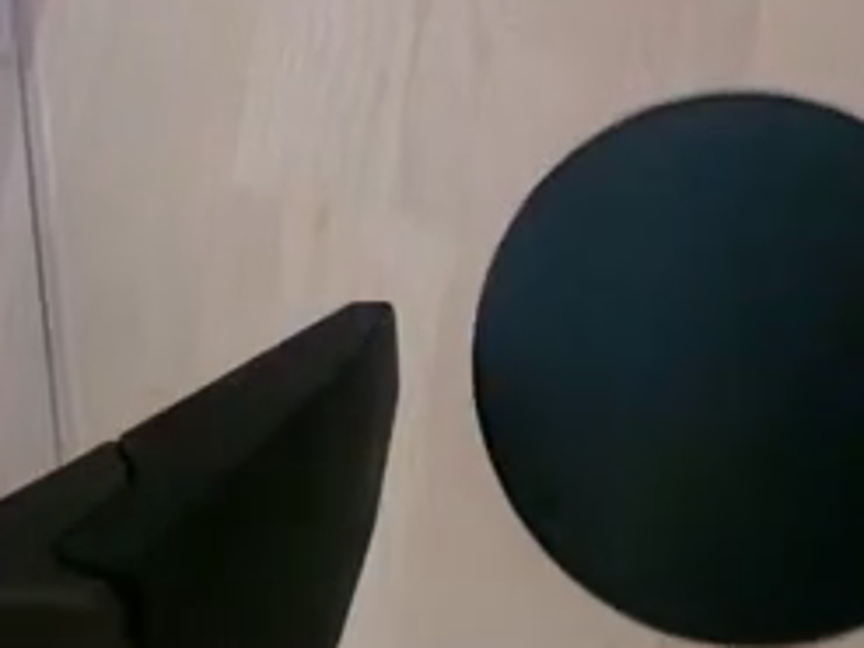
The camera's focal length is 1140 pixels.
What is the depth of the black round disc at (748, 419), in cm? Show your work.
Actual size ≈ 4.5 cm
Edges: (748, 96), (748, 642)
Size in the image = 642 - 96 = 546 px
Distance = focal length · actual size / size in the image = 1140 · 4.5 / 546 = 9.4 cm
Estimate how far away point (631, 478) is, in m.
0.095
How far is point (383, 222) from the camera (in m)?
0.207
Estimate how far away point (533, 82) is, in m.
0.205
